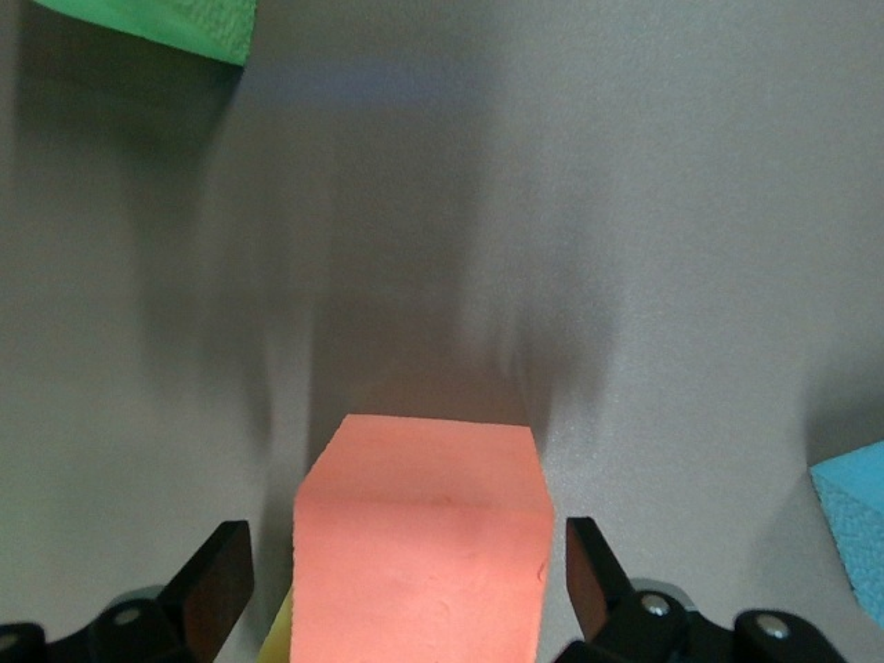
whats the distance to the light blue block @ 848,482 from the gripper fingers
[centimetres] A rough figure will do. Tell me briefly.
The distance from the fingertips to the light blue block @ 848,482 is 14 centimetres.
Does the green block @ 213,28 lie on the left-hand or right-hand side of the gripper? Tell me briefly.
To line up with the green block @ 213,28, the gripper must shift left.
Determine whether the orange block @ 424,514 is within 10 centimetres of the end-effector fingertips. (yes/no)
yes
